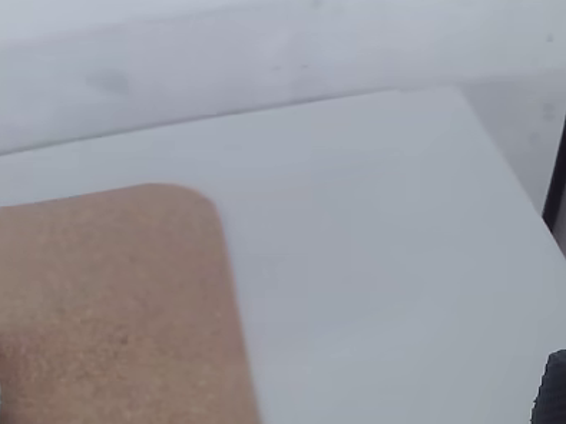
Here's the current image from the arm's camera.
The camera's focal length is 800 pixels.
### In three-dimensional space, how far apart are the point at <516, 333> and the point at <351, 421>? Tell me briefly.
I'd say 98 millimeters.

### Need depth of the point at <337, 153> from the camera. Tell me briefly.
482 millimeters or so.

### Between the point at <20, 103> and the point at <106, 272>, what's closest to the camera? Tell me briefly.
The closer one is the point at <106, 272>.

### Is the point at <516, 333> further away from the camera than the point at <42, 206>?
No

### From this vantage point, how far off is the point at <270, 315>? Tell me briefly.
393 millimeters from the camera.

